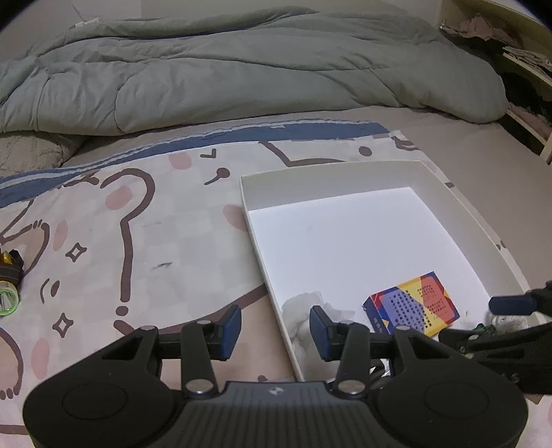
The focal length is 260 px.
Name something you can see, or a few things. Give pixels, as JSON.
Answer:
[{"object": "flashlight", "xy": [9, 279]}]

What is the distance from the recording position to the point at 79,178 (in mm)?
317

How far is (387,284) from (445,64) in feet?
2.966

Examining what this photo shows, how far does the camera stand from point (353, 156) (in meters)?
0.392

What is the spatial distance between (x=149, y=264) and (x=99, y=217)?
11.9 cm

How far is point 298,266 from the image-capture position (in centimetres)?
26.2

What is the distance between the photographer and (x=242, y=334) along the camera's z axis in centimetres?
21.7

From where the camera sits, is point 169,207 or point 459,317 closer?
point 459,317

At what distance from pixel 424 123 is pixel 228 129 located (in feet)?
1.778

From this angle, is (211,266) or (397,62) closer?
(211,266)

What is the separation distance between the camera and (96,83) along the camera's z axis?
35.8 cm

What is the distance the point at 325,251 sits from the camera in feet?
0.904

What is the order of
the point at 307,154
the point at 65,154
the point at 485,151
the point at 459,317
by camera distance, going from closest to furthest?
the point at 459,317 < the point at 307,154 < the point at 65,154 < the point at 485,151

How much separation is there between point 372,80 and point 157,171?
57.0cm

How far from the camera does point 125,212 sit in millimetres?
288

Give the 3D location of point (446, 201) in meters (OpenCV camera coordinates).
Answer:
(0.239, -0.070, 0.297)

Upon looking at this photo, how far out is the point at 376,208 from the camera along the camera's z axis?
322 millimetres

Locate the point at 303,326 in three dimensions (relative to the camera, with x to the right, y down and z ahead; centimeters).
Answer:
(2.1, 5.7, 18.8)
